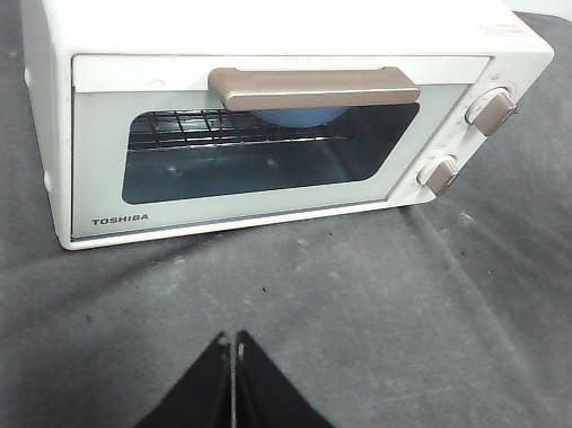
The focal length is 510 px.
Tell me the gap between the fingertips and the blue bowl at 299,117. (Unit: millimetres)
Approx. 284mm
